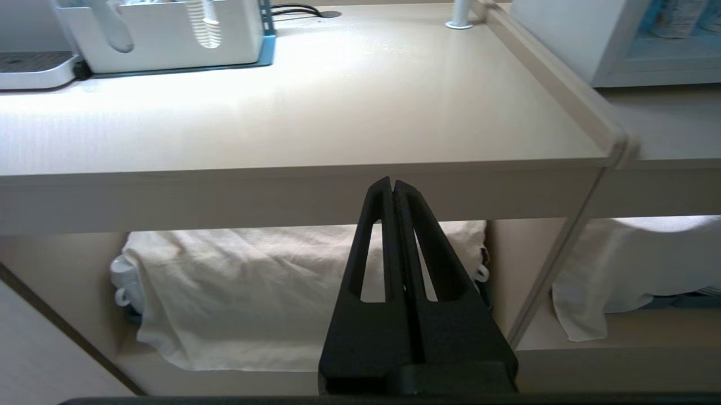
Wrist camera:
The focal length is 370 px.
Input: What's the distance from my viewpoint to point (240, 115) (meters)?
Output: 0.504 meters.
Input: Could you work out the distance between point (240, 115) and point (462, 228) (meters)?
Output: Best guess: 0.450 meters.
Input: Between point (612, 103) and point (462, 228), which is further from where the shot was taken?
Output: Point (462, 228) is further away.
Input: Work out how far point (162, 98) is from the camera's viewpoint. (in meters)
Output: 0.546 meters or so.
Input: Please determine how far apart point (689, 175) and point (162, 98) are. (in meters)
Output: My estimate is 0.700 meters.
